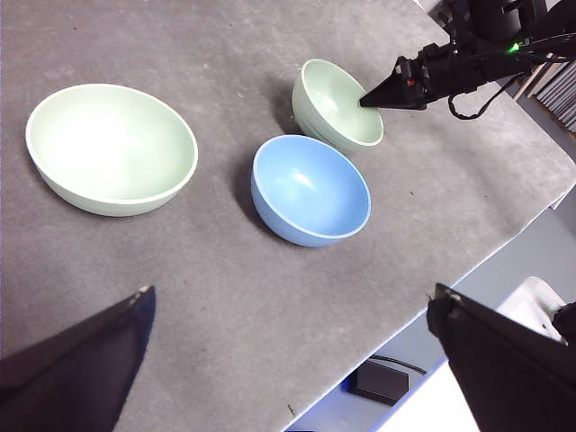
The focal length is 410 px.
How far from the camera would you say the held bowl at (332, 104) is? [inches] A rough figure will do. Return JSON. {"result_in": 24}
Would the green bowl at (113, 148) go between two walls 4 inches apart? Return JSON. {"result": false}
Which one is closer up, the green bowl at (113, 148) or the blue bowl at (310, 188)? Return JSON. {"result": "green bowl"}
